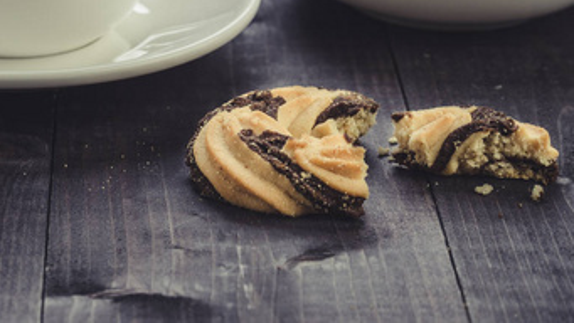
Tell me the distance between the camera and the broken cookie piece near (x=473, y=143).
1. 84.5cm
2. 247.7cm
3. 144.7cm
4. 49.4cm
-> 4
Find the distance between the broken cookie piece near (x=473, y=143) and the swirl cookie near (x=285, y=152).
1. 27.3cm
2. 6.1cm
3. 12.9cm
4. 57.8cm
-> 2
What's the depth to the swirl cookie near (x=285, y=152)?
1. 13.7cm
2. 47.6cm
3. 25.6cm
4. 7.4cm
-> 2
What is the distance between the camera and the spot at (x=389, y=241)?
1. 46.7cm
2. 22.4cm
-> 1
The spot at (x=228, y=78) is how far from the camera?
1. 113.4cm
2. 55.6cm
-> 2
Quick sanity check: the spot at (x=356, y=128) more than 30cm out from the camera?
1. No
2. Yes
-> 2
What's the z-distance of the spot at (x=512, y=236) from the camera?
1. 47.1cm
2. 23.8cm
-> 1
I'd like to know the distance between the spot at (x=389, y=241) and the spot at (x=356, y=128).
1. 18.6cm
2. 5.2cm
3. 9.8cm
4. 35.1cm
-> 2
